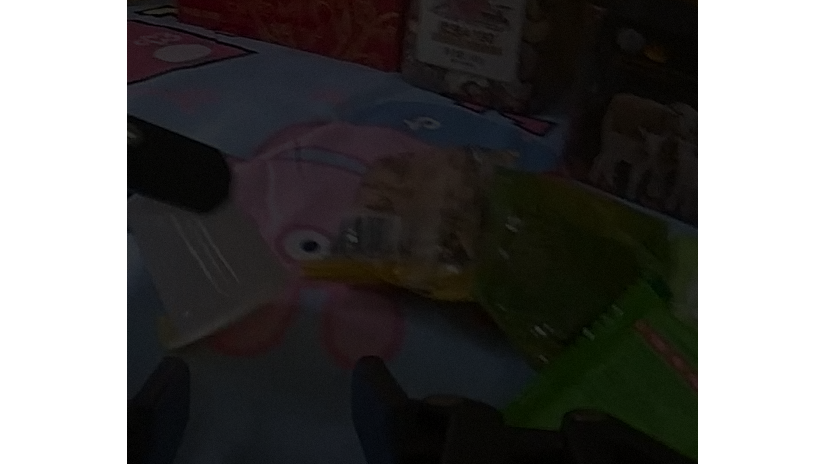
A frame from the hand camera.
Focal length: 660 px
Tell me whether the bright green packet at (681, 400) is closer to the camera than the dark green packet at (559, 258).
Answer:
yep
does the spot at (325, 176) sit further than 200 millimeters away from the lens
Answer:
yep
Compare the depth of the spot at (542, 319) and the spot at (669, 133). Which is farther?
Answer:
the spot at (669, 133)
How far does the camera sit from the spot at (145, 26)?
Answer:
463 millimeters
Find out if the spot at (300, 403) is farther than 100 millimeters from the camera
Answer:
yep
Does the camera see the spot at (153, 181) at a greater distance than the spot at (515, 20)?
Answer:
nope
